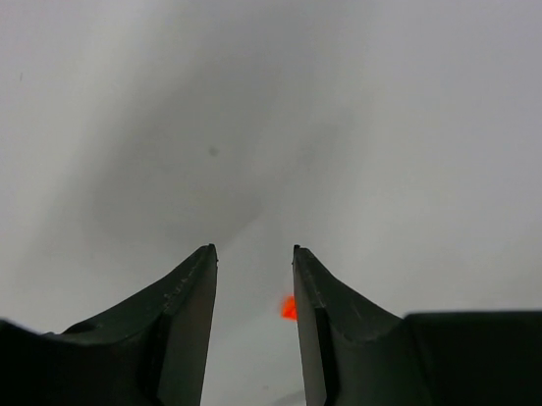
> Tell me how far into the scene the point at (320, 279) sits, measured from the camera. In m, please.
About 0.105m
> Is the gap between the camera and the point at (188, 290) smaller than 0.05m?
No
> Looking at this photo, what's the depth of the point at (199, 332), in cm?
About 11.4cm
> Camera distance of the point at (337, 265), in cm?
About 19.7cm
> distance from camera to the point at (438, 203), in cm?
About 16.7cm
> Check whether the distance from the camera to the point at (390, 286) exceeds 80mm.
Yes
